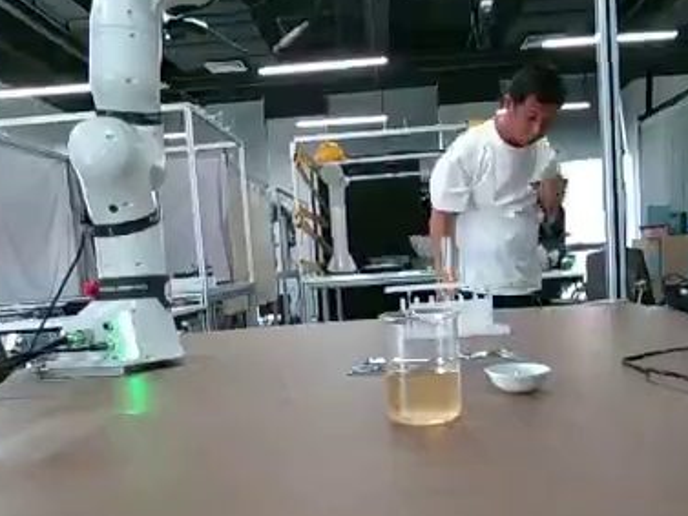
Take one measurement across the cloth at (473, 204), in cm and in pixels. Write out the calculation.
Physical span ≈ 35.8 cm
Opposite edges: (431, 198), (539, 215)
Apparent span = √((539 − 431)² + (215 − 198)²) = 109 px
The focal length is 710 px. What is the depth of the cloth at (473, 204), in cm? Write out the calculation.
Distance from the camera = focal length × physical span / apparent span = 710 × 35.8 / 109 = 233.2 cm
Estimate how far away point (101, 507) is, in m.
0.481
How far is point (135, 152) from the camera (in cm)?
108.5
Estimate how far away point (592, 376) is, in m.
0.824
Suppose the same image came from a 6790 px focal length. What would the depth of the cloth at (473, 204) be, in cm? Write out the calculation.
Distance from the camera = focal length × physical span / apparent span = 6790 × 35.8 / 109 = 2230.1 cm
